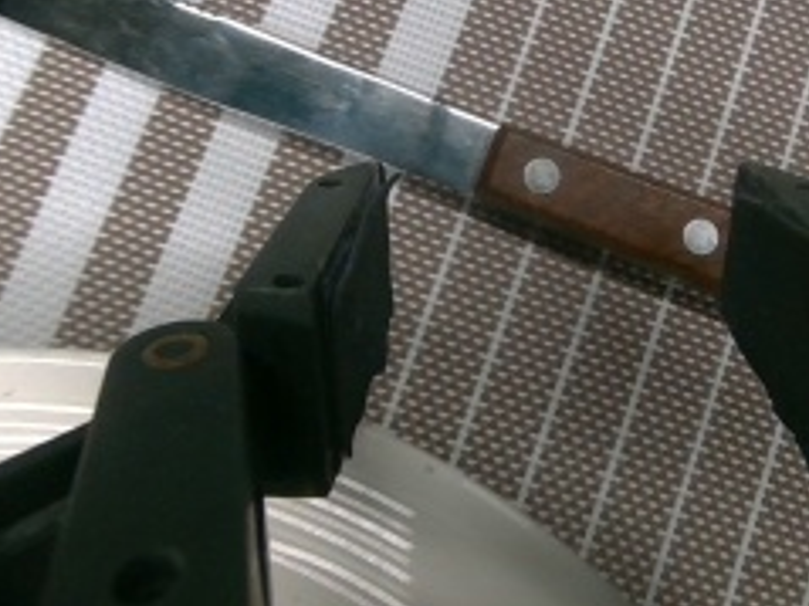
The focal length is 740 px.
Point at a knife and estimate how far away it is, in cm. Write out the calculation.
Pixel: (198, 55)
Edge pixels: (312, 135), (339, 66)
Size in the image = √((339 - 312)² + (135 - 66)²) = 74 px
Physical size ≈ 1.3 cm
Depth = focal length · physical size / size in the image = 740 · 1.3 / 74 = 13.0 cm
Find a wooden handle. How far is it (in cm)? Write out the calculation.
Pixel: (573, 194)
Edge pixels: (596, 241), (623, 171)
Size in the image = √((623 - 596)² + (241 - 171)²) = 75 px
Physical size ≈ 1.2 cm
Depth = focal length · physical size / size in the image = 740 · 1.2 / 75 = 11.8 cm
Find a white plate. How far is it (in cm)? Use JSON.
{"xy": [414, 539], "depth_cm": 8.8}
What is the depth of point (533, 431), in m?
0.12
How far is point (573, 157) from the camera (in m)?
0.12
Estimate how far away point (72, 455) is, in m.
0.07
